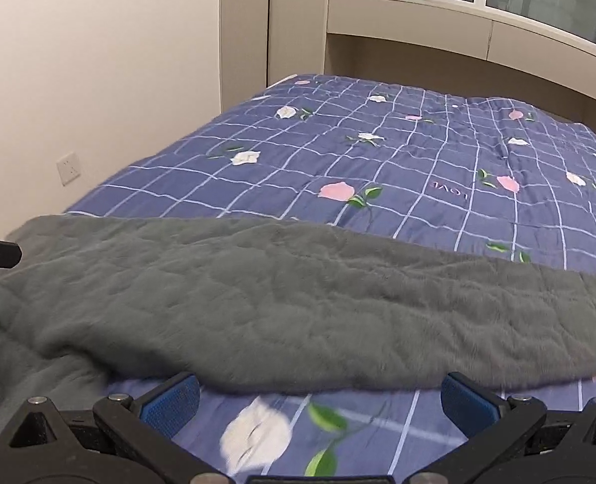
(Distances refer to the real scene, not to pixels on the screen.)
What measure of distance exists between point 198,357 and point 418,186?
379 mm

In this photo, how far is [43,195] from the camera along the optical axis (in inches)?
42.03

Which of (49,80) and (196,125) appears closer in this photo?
(49,80)

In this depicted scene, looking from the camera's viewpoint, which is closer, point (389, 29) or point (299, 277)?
point (299, 277)

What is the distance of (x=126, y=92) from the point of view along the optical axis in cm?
129.0

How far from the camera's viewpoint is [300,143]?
59.0 centimetres

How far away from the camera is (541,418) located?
0.219 ft

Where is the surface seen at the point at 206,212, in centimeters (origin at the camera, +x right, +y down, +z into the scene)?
(-10.3, -3.4, 41.2)

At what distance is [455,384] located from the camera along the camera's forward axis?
4.33 inches

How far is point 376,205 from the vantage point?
43.1 cm

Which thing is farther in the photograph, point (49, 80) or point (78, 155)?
point (78, 155)

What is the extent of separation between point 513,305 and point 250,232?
0.233 m

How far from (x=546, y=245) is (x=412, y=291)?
0.230m

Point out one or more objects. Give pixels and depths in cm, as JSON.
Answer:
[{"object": "grey pants", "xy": [266, 300], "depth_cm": 26.3}]

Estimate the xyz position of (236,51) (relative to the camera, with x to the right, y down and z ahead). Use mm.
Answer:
(-320, -970, 1707)

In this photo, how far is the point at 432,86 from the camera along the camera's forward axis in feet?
5.245

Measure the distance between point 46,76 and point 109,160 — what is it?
0.457 metres

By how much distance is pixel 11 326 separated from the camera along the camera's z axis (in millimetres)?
223
